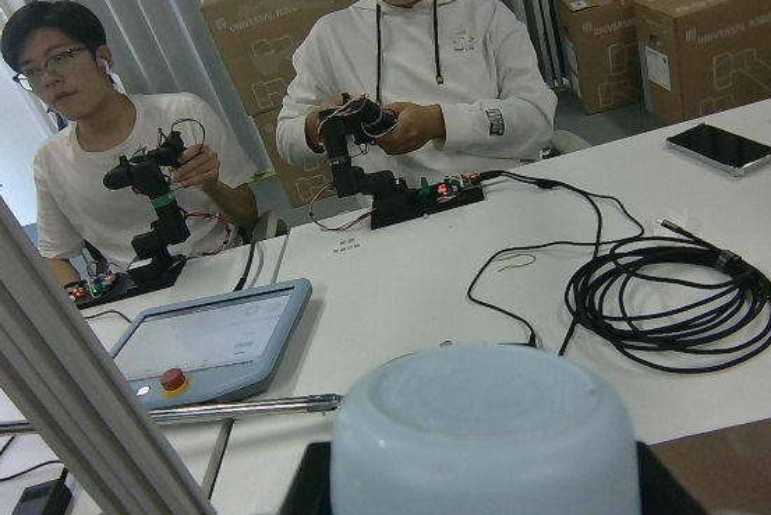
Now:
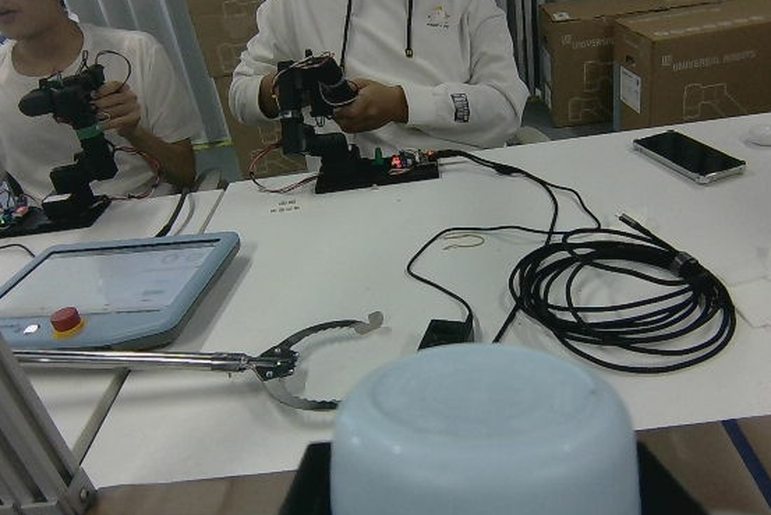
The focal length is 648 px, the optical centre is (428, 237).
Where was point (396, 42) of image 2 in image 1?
[427, 71]
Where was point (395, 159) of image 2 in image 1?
[440, 187]
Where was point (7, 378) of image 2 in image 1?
[158, 453]
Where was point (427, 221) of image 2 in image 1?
[479, 245]
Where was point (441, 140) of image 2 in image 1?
[480, 157]
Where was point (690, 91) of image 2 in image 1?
[720, 61]
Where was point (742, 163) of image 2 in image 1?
out of view
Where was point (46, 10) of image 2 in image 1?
[98, 88]
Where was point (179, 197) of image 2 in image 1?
[248, 248]
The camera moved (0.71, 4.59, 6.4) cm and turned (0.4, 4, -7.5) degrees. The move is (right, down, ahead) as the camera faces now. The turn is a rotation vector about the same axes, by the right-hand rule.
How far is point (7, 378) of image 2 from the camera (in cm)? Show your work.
In image 1: (158, 453)
Lens distortion: small
Without the rotation = (158, 453) rotated by (-0.4, -4, 7.5) degrees = (75, 424)
Disparity in x = 75 - 7 = 68 px
Pixels from centre = 75 - 428 = -353 px
Depth = (focal length * move right - pixels from centre * move ahead) / disparity = (648 * 0.71 - (-353) * 6.4) / 68 = (460.08 - (-2259.2)) / 68 = 2719.28 / 68 = 40.0 cm
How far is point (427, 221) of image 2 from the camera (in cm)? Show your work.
In image 1: (479, 245)
Lens distortion: small
Without the rotation = (479, 245) rotated by (-0.4, -4, 7.5) degrees = (432, 253)
Disparity in y = 253 - 221 = 32 px
Pixels from centre = 253 - 237 = 16 px
Depth = (focal length * move down - pixels from centre * move ahead) / disparity = (648 * 4.59 - 16 * 6.4) / 32 = (2974.32 - 102.4) / 32 = 2871.92 / 32 = 89.7 cm
